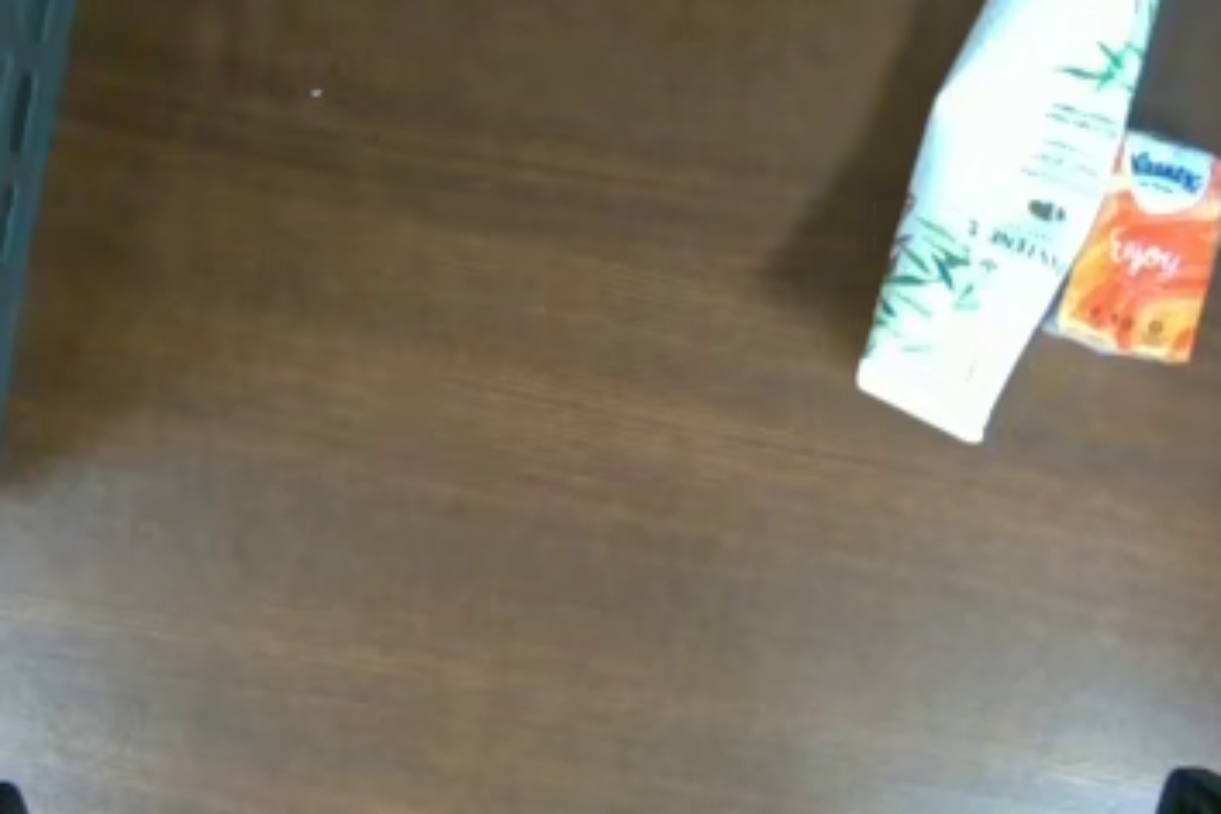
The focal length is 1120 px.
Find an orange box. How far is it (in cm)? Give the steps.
Position in the image: (1133, 298)
Edge pixels: (1115, 354), (1184, 148)
Apparent span = sqrt((1184 - 1115)^2 + (354 - 148)^2) = 217 px
Actual span: about 7.8 cm
Distance from the camera = focal length * actual span / apparent span = 1120 * 7.8 / 217 = 40.3 cm
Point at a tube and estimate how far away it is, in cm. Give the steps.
Position in the image: (1039, 84)
Edge pixels: (942, 93), (1116, 150)
Apparent span = sqrt((1116 - 942)^2 + (150 - 93)^2) = 183 px
Actual span: about 6.3 cm
Distance from the camera = focal length * actual span / apparent span = 1120 * 6.3 / 183 = 38.6 cm
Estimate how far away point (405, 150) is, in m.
0.412
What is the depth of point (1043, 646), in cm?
43.1
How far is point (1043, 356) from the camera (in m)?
0.426
